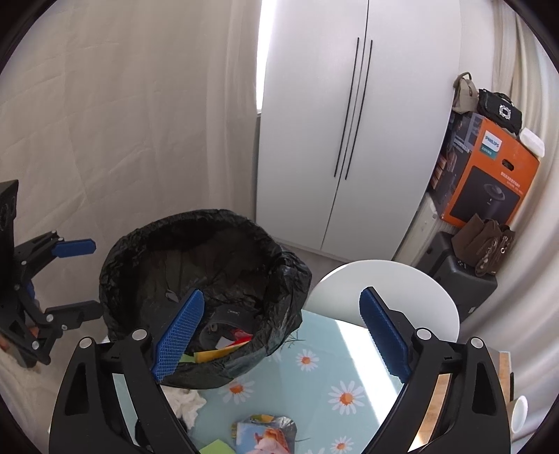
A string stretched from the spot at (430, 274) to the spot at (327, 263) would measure thirty-one inches.
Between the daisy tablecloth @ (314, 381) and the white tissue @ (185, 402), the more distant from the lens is the daisy tablecloth.
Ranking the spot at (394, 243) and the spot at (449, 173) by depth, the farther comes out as the spot at (394, 243).
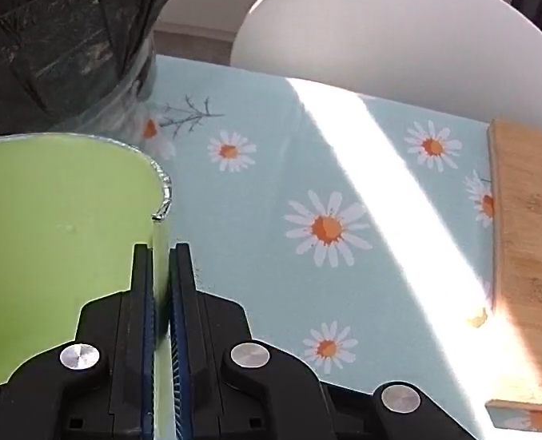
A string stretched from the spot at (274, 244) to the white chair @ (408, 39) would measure ten inches.
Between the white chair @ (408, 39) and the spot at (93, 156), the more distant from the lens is the white chair @ (408, 39).
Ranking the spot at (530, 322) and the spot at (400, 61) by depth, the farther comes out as the spot at (400, 61).
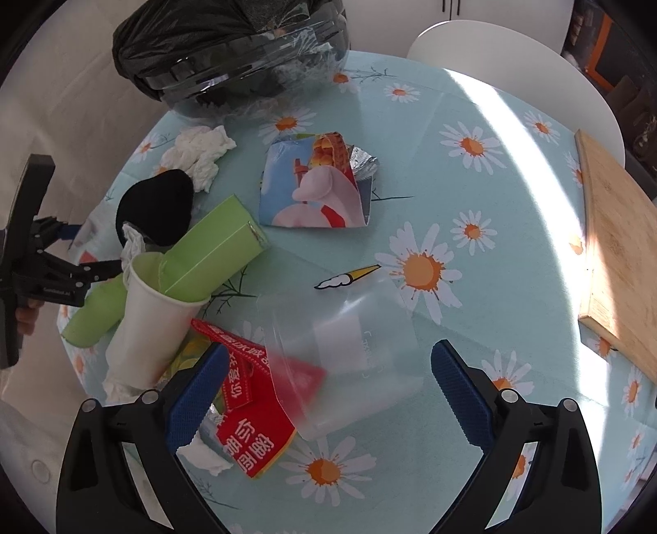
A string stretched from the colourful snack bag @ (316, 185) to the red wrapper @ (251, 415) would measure six inches.
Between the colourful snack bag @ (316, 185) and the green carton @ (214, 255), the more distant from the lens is the colourful snack bag.
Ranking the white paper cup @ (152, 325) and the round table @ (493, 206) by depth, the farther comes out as the round table.
